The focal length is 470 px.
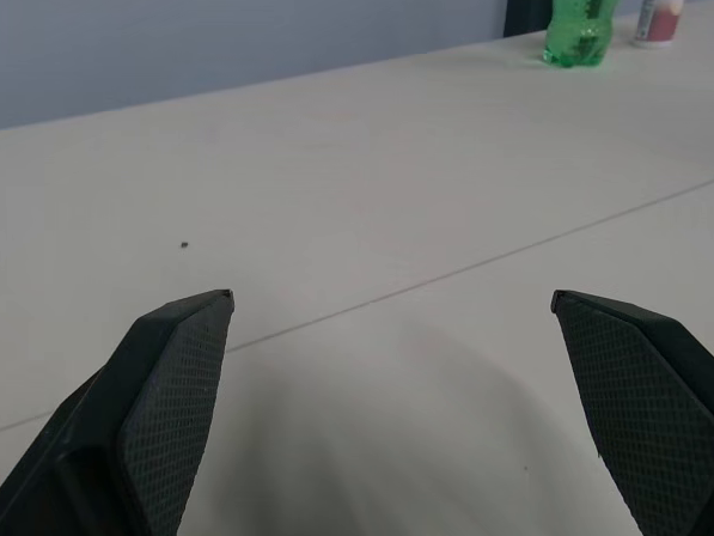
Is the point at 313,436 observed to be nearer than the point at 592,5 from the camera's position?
Yes

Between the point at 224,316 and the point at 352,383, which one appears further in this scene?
the point at 352,383

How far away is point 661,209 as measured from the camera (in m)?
0.239

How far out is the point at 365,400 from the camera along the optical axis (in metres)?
0.152

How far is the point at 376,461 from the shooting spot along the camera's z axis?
0.136 m

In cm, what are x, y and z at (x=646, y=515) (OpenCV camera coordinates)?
(4.3, 3.7, 7.1)

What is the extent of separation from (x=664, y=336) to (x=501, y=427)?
0.233ft

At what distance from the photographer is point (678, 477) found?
0.212 ft

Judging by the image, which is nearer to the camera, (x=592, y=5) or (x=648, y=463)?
(x=648, y=463)

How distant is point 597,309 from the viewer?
0.288ft

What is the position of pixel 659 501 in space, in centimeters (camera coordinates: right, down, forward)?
(4.4, 3.4, 6.8)

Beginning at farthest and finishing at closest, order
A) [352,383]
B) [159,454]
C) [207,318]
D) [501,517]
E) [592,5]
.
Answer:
[592,5]
[352,383]
[501,517]
[207,318]
[159,454]

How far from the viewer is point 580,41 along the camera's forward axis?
0.447 m

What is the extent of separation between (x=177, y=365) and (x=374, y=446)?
8.4 centimetres

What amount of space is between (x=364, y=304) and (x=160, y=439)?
0.440ft

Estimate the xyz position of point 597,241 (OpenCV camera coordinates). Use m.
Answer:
(0.112, -0.012, 0.220)

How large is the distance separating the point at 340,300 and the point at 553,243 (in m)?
0.104

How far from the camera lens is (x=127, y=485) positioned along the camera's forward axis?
5.8cm

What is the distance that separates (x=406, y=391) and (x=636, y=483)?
0.278 ft

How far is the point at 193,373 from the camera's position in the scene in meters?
0.078

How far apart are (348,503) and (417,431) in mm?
29

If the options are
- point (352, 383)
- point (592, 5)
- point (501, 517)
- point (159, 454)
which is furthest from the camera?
point (592, 5)

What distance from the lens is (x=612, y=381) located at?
0.266ft
